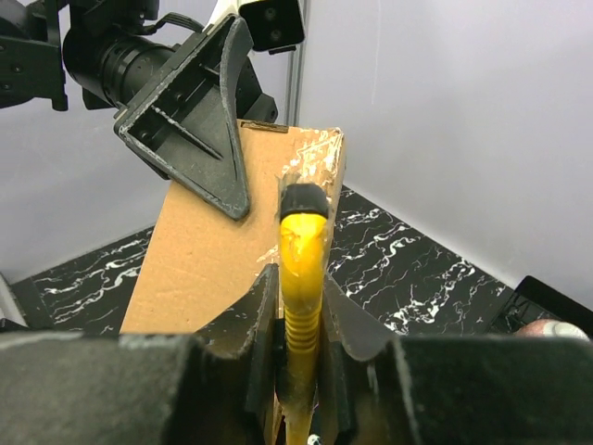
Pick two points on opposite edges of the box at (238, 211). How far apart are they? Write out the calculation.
Physical span ≈ 14.9 cm
Edges: (128, 305), (335, 129)
Span in pixels = sqrt((335 - 128)^2 + (305 - 129)^2) = 272 px
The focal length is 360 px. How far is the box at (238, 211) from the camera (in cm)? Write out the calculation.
Distance = focal length * physical span / span in pixels = 360 * 14.9 / 272 = 19.7 cm
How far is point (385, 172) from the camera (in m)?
0.87
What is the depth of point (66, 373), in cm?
3.2
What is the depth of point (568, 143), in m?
0.58
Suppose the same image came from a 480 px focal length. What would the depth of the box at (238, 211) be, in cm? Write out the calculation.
Distance = focal length * physical span / span in pixels = 480 * 14.9 / 272 = 26.3 cm
